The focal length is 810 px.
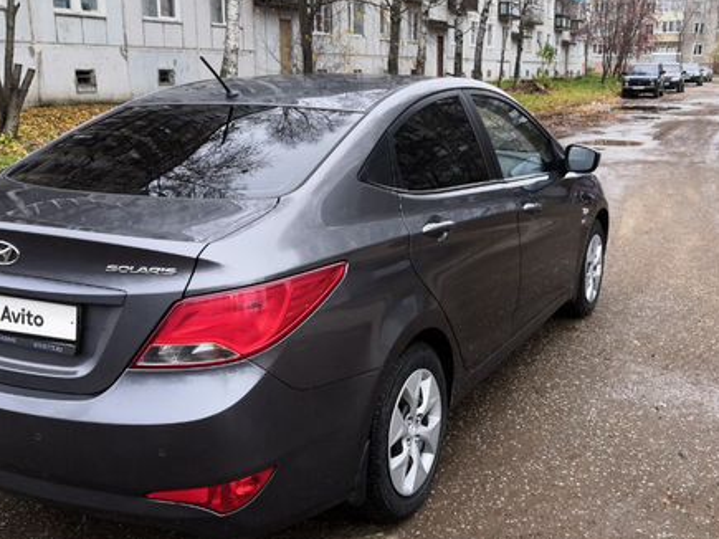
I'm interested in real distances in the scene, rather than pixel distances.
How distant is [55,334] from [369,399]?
0.97 meters

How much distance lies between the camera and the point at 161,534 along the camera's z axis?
300cm

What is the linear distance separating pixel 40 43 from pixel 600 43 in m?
47.5

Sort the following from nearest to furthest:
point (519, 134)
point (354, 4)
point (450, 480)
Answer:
point (450, 480) → point (519, 134) → point (354, 4)

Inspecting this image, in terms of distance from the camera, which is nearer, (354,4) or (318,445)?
(318,445)

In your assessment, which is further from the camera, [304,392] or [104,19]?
[104,19]

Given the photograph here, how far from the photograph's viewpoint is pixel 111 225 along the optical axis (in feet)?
7.98

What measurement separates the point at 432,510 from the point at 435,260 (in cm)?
96

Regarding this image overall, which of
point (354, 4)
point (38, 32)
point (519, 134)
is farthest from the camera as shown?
point (354, 4)

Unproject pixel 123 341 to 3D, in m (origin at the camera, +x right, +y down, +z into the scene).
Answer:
(-0.66, 0.20, 2.29)

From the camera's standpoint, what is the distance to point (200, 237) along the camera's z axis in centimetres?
235

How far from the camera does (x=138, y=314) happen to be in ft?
7.44

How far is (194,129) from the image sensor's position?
3.23 m

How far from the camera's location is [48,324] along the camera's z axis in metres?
2.39

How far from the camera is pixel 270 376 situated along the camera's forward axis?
2.29m

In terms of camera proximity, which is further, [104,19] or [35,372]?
[104,19]

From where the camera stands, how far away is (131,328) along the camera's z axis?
89.7 inches

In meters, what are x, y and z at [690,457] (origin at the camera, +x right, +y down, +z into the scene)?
(1.45, 0.82, 3.48)

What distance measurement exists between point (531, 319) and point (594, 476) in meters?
1.05

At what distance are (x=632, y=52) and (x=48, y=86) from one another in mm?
47736

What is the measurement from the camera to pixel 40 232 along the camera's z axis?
2425 mm

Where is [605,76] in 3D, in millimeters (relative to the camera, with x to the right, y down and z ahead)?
(15256, -11927, 49458)

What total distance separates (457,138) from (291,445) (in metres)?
1.77
